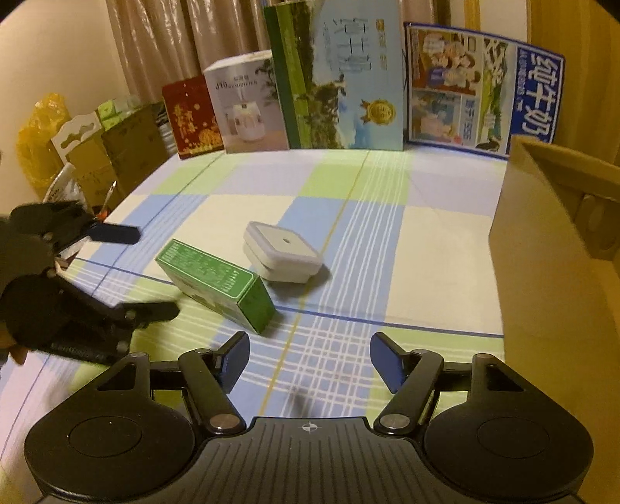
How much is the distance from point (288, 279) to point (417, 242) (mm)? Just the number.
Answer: 146
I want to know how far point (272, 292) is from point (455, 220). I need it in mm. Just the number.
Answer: 229
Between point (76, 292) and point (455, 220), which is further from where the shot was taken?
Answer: point (455, 220)
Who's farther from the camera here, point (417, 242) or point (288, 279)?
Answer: point (417, 242)
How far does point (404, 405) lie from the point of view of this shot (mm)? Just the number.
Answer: 64
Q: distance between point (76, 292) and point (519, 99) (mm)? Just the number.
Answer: 591
